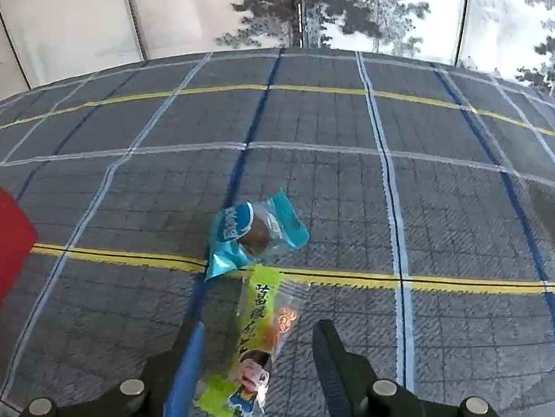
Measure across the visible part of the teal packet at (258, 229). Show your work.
True size ~ 4.7 cm
Opposite edges: (209, 246), (297, 216)
Size in pixels = sqrt((297 - 209)**2 + (246 - 216)**2) = 93 px
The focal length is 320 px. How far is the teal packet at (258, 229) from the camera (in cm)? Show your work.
Distance from the camera = focal length * true size / size in pixels = 320 * 4.7 / 93 = 16.2 cm
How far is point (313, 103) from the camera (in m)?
0.27
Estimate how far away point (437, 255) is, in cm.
16.1
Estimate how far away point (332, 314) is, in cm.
14.6
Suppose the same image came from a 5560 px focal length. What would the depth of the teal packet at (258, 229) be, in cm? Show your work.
Distance from the camera = focal length * true size / size in pixels = 5560 * 4.7 / 93 = 281.0 cm
